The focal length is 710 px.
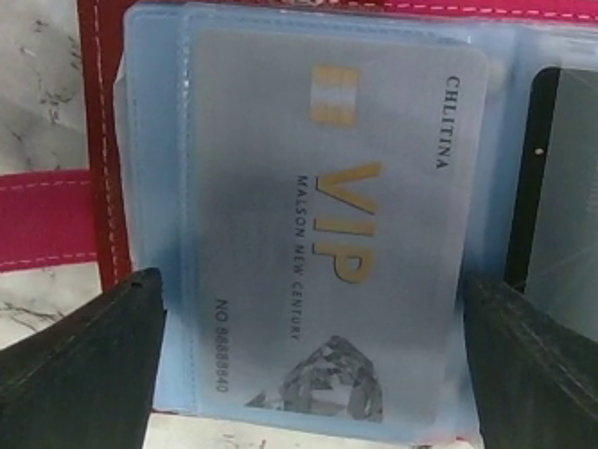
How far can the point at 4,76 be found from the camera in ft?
0.514

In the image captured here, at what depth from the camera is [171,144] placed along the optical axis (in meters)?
0.140

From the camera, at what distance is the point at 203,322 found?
0.157 m

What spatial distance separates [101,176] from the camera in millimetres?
149

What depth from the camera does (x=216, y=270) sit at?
15.0cm

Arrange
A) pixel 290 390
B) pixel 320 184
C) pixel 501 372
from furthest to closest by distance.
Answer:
pixel 290 390 > pixel 320 184 > pixel 501 372

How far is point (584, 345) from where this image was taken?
3.89 inches

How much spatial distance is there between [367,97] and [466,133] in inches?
0.77

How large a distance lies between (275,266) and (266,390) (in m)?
0.032

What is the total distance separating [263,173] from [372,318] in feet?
0.126

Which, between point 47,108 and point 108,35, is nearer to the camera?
point 108,35

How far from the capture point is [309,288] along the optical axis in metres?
0.148

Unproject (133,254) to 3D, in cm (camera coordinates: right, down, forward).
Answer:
(-3.5, 0.6, 15.4)

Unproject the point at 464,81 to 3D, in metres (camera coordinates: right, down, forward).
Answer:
(0.030, -0.026, 0.125)

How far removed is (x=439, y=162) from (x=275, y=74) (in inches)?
1.37

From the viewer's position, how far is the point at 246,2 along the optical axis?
0.133 meters

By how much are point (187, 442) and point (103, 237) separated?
0.067 meters

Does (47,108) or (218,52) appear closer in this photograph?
(218,52)

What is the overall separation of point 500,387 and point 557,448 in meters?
0.031

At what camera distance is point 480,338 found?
13.5cm

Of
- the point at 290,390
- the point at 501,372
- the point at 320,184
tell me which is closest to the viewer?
the point at 501,372

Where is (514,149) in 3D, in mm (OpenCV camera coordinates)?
(40, -14, 129)
